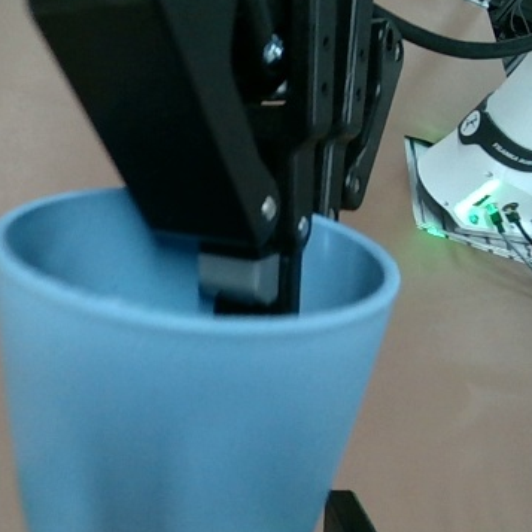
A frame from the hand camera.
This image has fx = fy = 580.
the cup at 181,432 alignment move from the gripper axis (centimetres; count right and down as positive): [0.7, -3.1]
